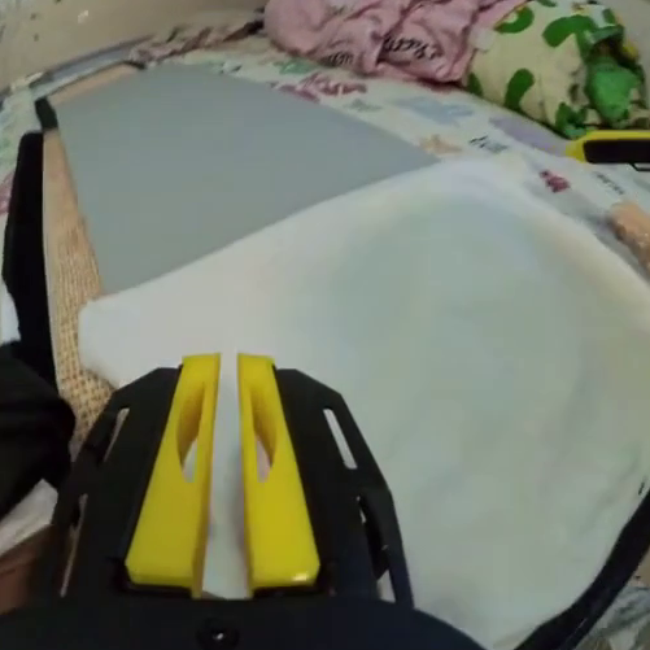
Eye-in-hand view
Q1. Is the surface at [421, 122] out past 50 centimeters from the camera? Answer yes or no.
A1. Yes

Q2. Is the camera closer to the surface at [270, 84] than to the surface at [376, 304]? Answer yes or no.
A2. No

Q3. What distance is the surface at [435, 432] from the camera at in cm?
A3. Estimated at 27.7 centimeters.

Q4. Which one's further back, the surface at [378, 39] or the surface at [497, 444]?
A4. The surface at [378, 39], I'd say.

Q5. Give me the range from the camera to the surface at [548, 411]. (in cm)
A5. The surface at [548, 411] sits about 29.5 centimeters away.

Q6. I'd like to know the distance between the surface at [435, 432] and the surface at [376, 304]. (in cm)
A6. Somewhere around 13.5 centimeters.

